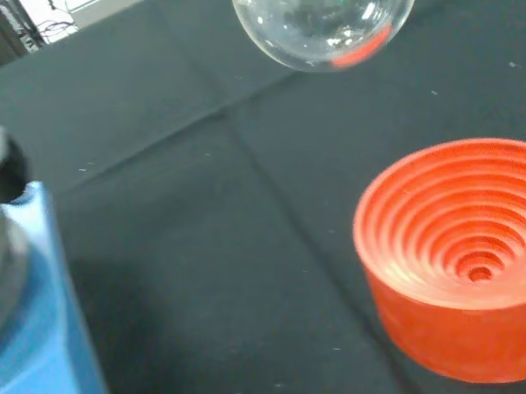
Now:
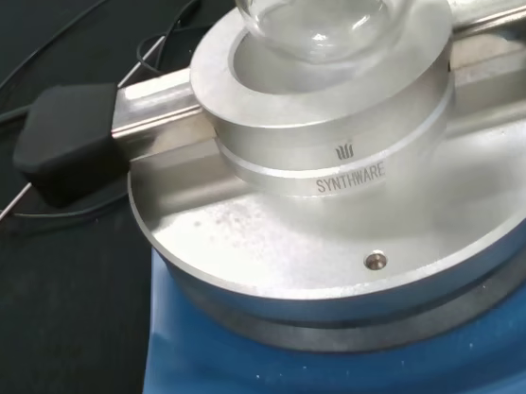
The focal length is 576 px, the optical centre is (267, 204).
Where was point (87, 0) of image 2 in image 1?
out of view
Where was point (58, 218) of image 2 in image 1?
out of view
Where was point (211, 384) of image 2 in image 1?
out of view
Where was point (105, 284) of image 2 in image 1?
out of view
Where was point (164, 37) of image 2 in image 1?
out of view
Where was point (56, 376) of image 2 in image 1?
out of view
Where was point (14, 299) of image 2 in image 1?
out of view
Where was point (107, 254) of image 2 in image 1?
out of view
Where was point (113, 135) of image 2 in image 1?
out of view
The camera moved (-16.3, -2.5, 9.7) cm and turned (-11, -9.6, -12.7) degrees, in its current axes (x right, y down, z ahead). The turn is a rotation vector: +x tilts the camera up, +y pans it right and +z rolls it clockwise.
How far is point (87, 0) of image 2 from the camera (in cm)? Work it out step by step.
Match in image 1: out of view, so can't triangulate
Depth ≈ 52.1 cm
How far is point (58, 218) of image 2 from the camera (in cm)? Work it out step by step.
Match in image 1: out of view, so can't triangulate
Depth ≈ 33.0 cm
